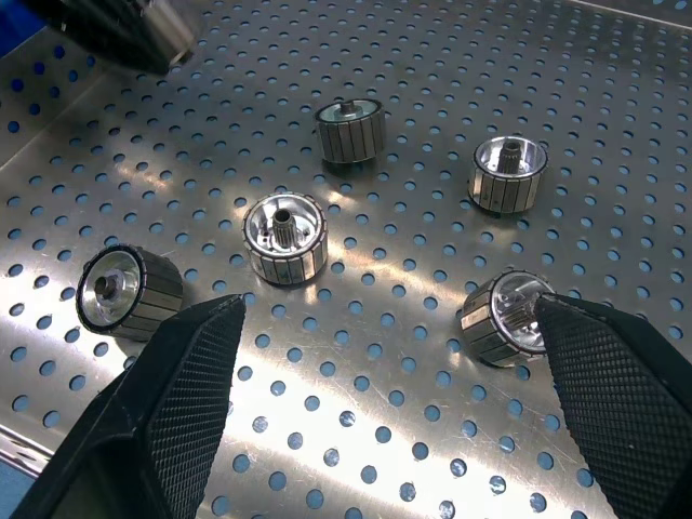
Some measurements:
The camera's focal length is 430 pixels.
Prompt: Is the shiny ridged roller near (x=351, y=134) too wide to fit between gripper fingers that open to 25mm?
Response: yes

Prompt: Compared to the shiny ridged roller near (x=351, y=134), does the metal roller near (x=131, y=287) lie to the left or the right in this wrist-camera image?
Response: left

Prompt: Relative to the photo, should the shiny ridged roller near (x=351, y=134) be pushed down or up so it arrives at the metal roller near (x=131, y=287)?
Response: down

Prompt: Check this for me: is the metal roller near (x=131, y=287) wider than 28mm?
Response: yes

